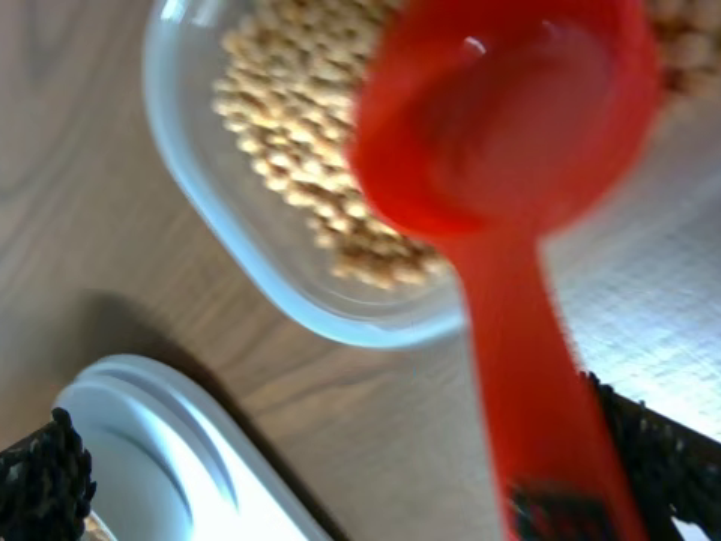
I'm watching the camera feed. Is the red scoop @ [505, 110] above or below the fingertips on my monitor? In the shot, the red scoop @ [505, 110] is above the fingertips.
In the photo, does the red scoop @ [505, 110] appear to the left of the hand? no
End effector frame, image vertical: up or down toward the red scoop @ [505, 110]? Up.
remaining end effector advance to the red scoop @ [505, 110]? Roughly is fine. 5cm or so.
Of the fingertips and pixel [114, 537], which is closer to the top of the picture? The fingertips are nearer the top of the picture than pixel [114, 537].
